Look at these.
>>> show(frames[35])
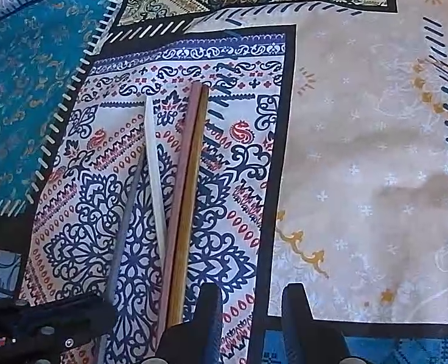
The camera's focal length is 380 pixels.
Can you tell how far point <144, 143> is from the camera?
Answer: About 246 mm
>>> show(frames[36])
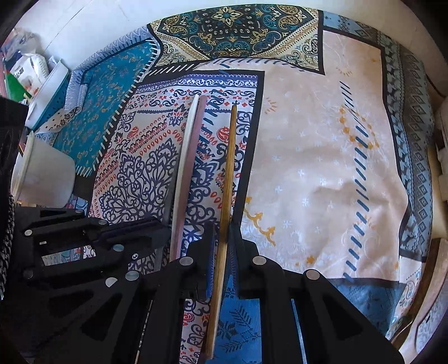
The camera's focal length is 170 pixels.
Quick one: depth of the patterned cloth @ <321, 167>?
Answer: About 123 mm
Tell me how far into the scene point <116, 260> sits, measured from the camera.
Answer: About 77 mm
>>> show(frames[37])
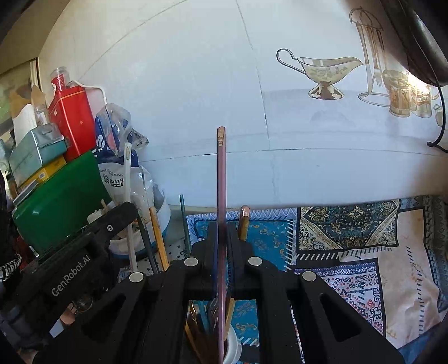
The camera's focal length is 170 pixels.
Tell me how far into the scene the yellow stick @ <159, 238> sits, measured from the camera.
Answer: About 137 mm
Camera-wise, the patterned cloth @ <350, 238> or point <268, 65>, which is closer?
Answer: Point <268, 65>
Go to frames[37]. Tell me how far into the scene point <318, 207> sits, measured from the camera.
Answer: About 285 mm
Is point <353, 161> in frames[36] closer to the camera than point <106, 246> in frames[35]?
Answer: Yes
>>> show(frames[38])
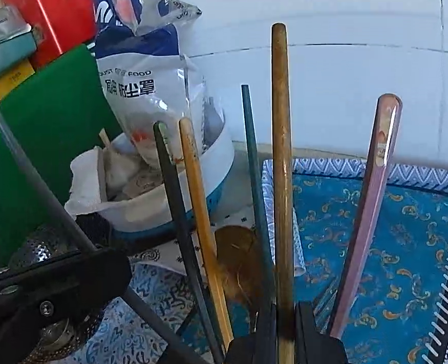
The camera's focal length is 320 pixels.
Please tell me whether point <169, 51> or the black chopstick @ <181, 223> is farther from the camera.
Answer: Point <169, 51>
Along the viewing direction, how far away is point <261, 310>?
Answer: About 104 mm
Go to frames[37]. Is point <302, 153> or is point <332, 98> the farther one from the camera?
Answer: Point <302, 153>
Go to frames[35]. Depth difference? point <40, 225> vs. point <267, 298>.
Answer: About 63 mm
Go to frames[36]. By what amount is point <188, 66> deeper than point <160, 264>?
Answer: About 59 mm
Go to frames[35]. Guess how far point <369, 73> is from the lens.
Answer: About 218 mm
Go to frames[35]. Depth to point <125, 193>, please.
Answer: About 235 mm
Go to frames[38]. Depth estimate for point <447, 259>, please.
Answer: About 234 mm
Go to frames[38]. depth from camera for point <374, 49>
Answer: About 237 mm
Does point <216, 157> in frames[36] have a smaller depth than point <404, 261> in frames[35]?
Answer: Yes
